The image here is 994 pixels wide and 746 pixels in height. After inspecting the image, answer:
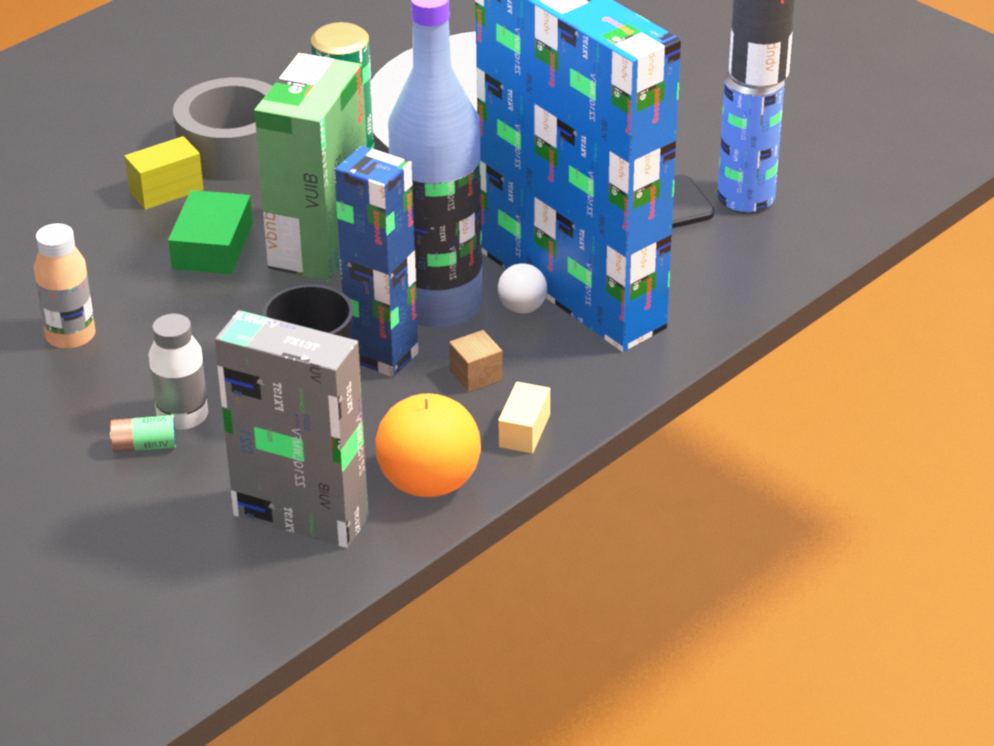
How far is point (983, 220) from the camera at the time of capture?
3268mm

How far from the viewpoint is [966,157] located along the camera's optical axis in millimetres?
2181

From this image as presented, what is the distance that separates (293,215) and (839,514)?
1.03 metres

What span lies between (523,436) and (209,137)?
48.9 centimetres

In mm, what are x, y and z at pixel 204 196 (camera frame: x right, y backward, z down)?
(-266, -2085, -161)

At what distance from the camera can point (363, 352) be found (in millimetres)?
1931

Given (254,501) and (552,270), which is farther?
(552,270)

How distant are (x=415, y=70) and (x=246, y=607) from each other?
45.7 centimetres

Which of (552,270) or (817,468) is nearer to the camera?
(552,270)

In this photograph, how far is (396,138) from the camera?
187.9cm

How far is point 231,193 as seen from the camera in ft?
6.85

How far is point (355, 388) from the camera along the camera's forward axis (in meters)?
1.70

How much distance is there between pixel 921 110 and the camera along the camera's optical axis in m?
2.25

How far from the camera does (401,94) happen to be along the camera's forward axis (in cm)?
187.6

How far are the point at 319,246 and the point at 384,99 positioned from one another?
0.899 ft

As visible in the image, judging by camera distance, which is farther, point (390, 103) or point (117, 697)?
point (390, 103)

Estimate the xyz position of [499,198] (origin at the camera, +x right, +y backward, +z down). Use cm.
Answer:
(0.2, -200.6, -15.2)

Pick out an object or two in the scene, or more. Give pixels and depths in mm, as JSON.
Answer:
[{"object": "block", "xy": [210, 232], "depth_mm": 2041}, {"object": "cube", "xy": [475, 360], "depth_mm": 1896}]
